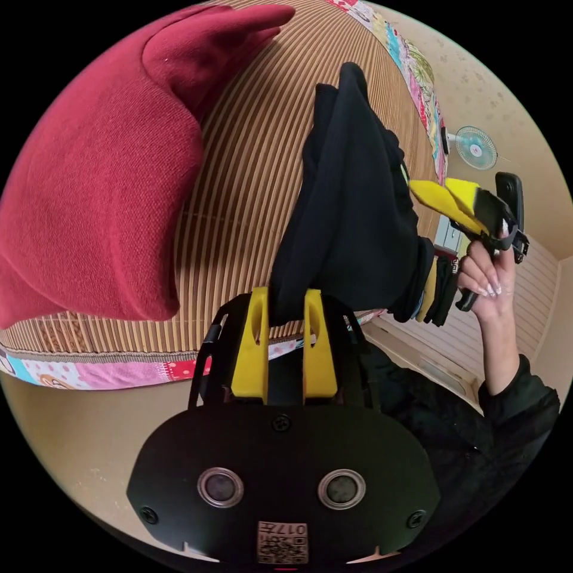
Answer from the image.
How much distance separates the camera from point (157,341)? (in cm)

Approximately 12.3 centimeters.

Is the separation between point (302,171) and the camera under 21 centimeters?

Yes.

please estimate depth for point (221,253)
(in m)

Approximately 0.131 meters.

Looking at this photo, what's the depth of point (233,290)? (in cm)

Approximately 15.1 centimeters.

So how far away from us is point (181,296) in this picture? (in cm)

Approximately 12.5 centimeters.

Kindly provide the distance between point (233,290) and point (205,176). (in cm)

Approximately 9.9 centimeters.

